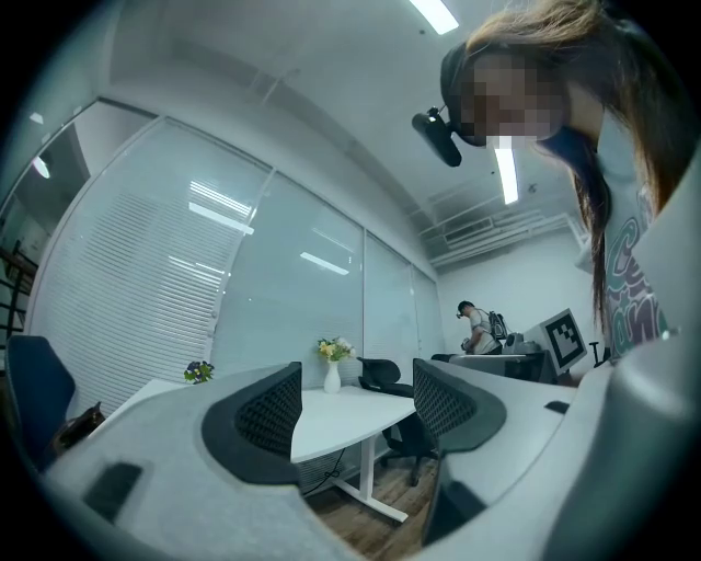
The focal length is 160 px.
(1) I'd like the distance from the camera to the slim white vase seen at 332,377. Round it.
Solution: 3 feet.
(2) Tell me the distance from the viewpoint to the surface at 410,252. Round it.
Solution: 8 feet.
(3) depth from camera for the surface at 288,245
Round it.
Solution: 4 feet.
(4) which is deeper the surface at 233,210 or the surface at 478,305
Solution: The surface at 478,305.
